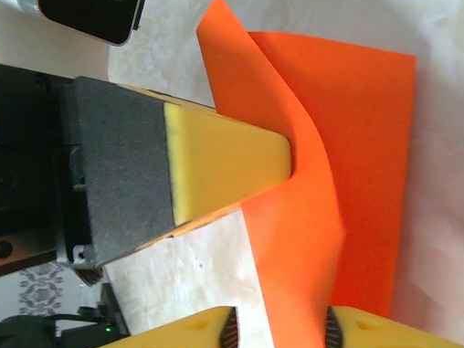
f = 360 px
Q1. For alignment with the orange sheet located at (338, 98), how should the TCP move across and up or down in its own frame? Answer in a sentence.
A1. The sideways and vertical offset from the gripper's axis to the orange sheet located at (338, 98) is 0.022m to the right and 0.044m up.

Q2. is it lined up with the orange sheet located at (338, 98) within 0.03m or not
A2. no

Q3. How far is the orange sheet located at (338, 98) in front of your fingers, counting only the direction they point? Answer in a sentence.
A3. The remaining forward travel before the fingers are even with the orange sheet located at (338, 98) is 0.069m.

